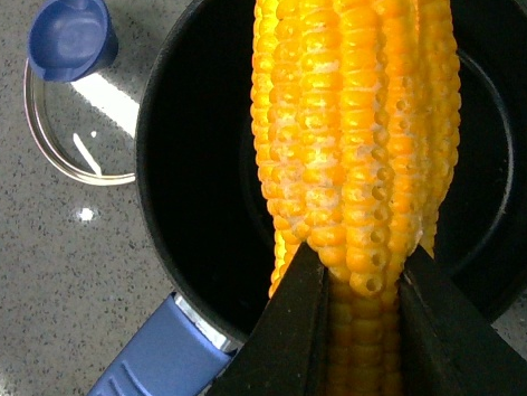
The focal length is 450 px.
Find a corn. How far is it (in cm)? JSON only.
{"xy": [357, 102], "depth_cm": 8.4}
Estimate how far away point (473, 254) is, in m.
0.20
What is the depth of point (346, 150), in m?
0.08
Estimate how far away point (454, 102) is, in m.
0.10
